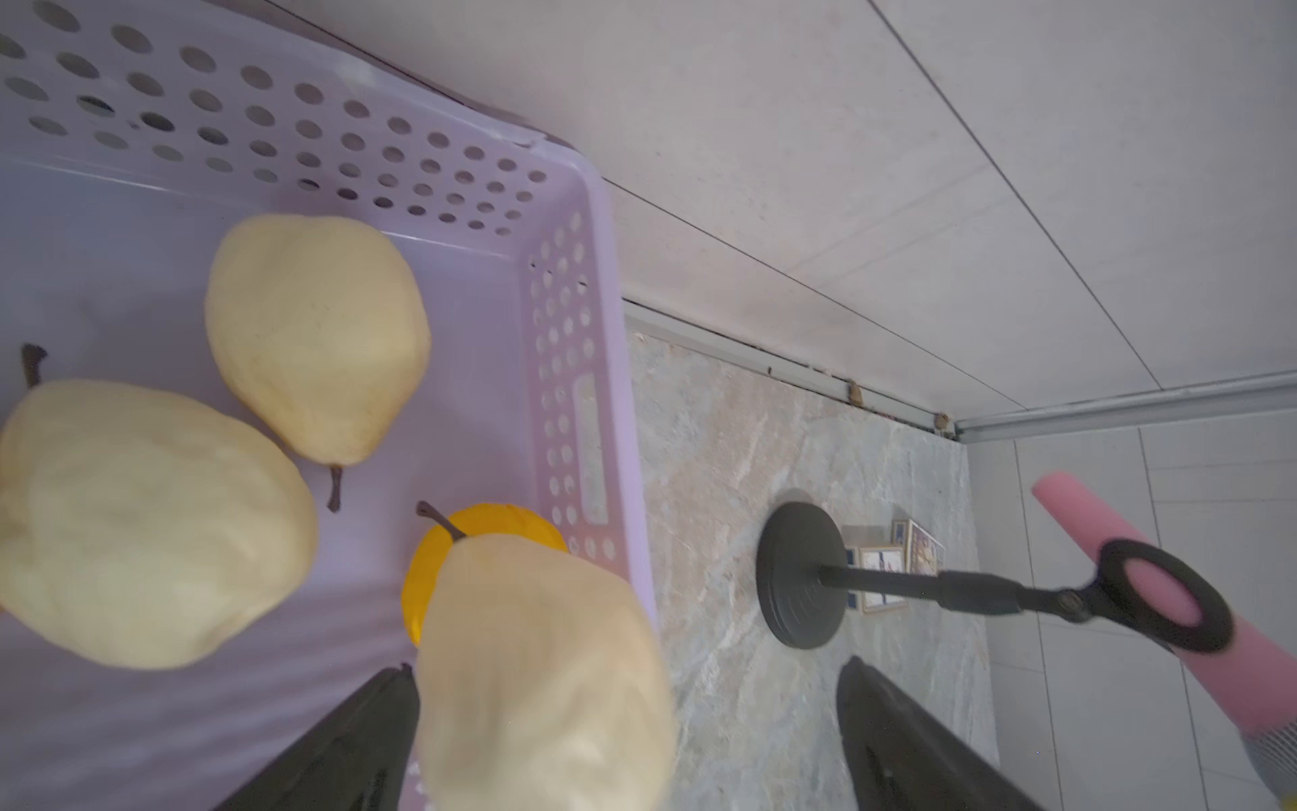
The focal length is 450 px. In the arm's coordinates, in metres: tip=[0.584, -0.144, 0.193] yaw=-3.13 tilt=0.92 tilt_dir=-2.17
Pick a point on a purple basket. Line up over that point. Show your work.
Purple basket: at (182, 119)
Where the gripper would land: (433, 602)
Gap right in the picture ≈ -0.113 m
Gap up in the picture ≈ 0.169 m
Picture right, in the arm's axes = (cos(yaw), sin(yaw)) = (cos(-3.13), sin(-3.13)) = (-1.000, -0.012)
Picture up, in the arm's axes = (-sin(yaw), cos(yaw)) = (0.012, -1.000)
Move = gap right × picture right + gap up × picture up = -0.113 × (-1.000, -0.012) + 0.169 × (0.012, -1.000) = (0.115, -0.168) m
Goal = tip + move = (0.584, -0.144) + (0.115, -0.168) = (0.699, -0.312) m
Distance to move = √(0.115² + (-0.168)²) = 0.204 m
Lined up before the move (within 0.02 m)? 0.204 ≥ 0.02, so no
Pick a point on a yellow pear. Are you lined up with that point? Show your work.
Yellow pear: at (317, 319)
Where the gripper would land: (433, 602)
Gap right in the picture ≈ -0.063 m
Gap up in the picture ≈ 0.098 m
Picture right, in the arm's axes = (cos(yaw), sin(yaw)) = (cos(-3.13), sin(-3.13)) = (-1.000, -0.012)
Picture up, in the arm's axes = (-sin(yaw), cos(yaw)) = (0.012, -1.000)
Move = gap right × picture right + gap up × picture up = -0.063 × (-1.000, -0.012) + 0.098 × (0.012, -1.000) = (0.064, -0.097) m
Goal = tip + move = (0.584, -0.144) + (0.064, -0.097) = (0.648, -0.241) m
Distance to move = √(0.064² + (-0.097)²) = 0.116 m
Lined up (within 0.02 m)? 0.116 ≥ 0.02, so no
